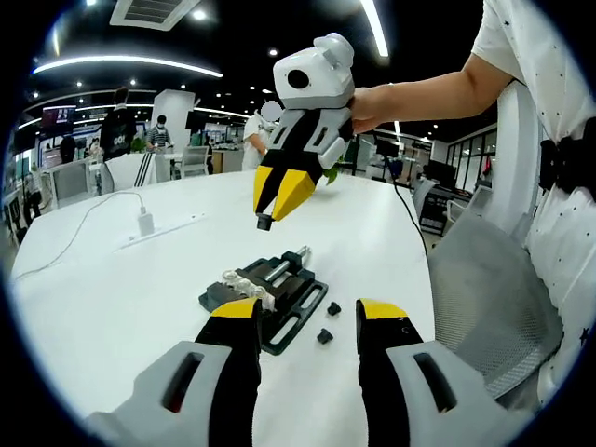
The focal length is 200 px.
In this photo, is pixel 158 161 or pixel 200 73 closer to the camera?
pixel 158 161

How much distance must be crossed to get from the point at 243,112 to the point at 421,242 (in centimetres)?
658.2

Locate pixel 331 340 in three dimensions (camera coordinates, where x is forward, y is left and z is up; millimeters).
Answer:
(204, -31, -149)

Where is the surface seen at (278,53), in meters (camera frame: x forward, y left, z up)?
(2.917, 0.551, 3.275)

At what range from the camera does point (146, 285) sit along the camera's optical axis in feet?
0.720

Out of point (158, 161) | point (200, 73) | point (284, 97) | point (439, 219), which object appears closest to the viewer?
point (284, 97)

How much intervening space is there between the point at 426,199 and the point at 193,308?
3.142m

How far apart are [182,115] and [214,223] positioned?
5894 millimetres

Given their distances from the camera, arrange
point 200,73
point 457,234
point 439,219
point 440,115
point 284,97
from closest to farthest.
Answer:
point 284,97, point 440,115, point 457,234, point 439,219, point 200,73

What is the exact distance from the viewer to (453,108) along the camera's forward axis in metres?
0.193

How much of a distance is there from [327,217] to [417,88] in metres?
0.480

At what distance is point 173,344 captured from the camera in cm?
15.1

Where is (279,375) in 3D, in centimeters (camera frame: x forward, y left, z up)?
(15.0, 2.7, -16.0)

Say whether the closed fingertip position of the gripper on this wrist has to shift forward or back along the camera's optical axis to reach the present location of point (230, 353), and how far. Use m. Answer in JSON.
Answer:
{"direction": "back", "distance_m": 0.057}

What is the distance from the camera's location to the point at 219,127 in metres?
5.498

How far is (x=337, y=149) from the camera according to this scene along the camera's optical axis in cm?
17.7

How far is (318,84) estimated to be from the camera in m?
0.155

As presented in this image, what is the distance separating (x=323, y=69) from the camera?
142 mm

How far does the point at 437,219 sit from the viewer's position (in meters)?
2.563

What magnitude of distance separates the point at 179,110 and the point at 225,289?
623.6 cm

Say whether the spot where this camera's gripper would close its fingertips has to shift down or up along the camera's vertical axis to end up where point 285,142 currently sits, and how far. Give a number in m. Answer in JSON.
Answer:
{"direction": "up", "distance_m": 0.136}

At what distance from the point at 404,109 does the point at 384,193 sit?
1120 mm

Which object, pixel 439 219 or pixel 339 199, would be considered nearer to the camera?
pixel 339 199

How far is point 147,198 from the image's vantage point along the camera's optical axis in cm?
58.2

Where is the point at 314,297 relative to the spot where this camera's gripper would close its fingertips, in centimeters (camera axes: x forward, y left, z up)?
(16.2, -0.8, -6.1)

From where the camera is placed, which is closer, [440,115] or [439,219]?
[440,115]

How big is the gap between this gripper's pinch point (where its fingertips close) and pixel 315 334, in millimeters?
128
